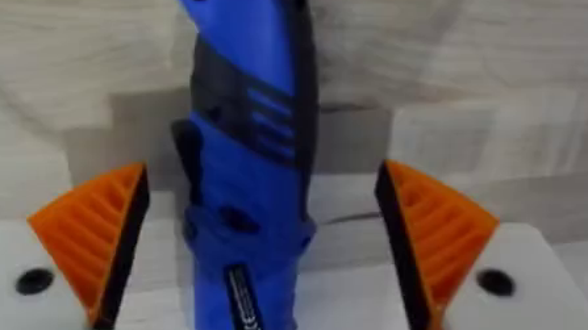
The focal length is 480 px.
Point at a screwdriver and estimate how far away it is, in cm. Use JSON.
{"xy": [249, 86], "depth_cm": 16.2}
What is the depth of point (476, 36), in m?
0.20
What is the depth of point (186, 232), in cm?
19.9
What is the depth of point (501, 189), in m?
0.24
